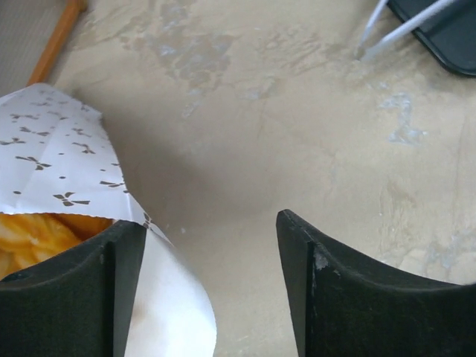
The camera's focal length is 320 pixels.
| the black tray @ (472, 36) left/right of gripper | right |
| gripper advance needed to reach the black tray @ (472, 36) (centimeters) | 23.4 |
